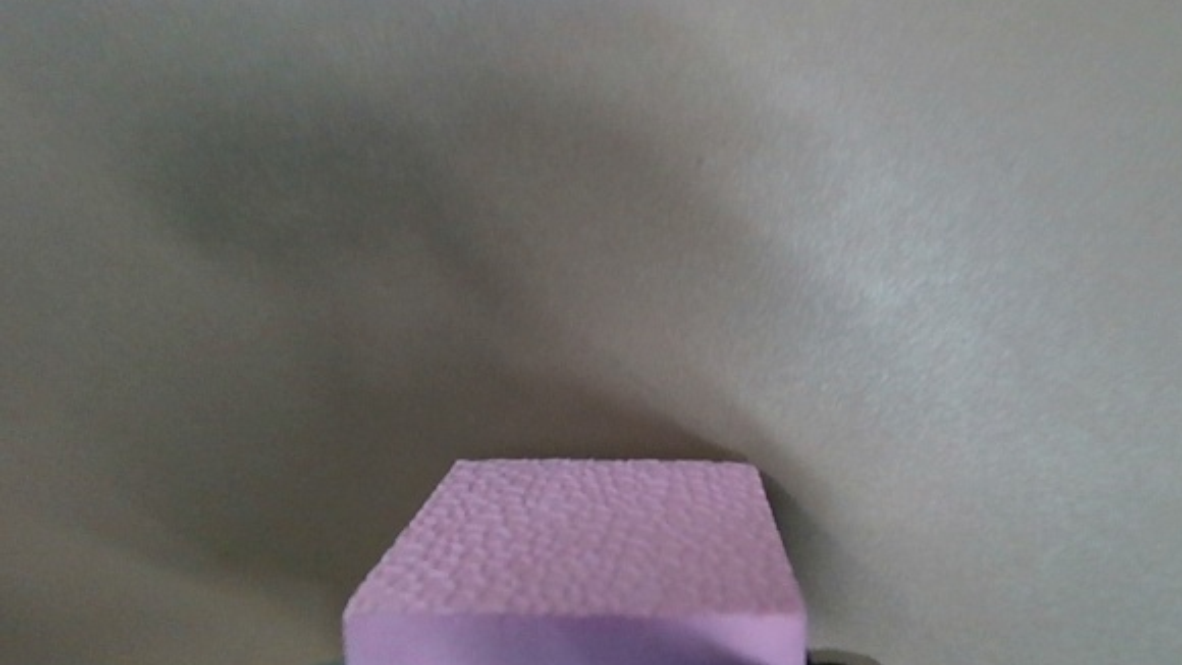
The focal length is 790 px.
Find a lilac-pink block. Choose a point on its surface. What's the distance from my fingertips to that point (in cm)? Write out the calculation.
Where the fingertips would meet: pixel (604, 602), depth ~ 16.4 cm
Lilac-pink block: pixel (581, 629), depth ~ 10.1 cm
Forward = object depth - fingertip depth = 10.1 - 16.4 = -6.3 cm
Right of the fingertips ~ 0.1 cm
Down from the fingertips ~ -1.9 cm
Distance = sqrt(forward**2 + right**2 + down**2) = sqrt((-6.3)**2 + 0.1**2 + (-1.9)**2) = 6.6 cm
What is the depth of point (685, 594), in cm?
10.6
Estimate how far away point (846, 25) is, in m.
0.15
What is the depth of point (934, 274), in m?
0.15
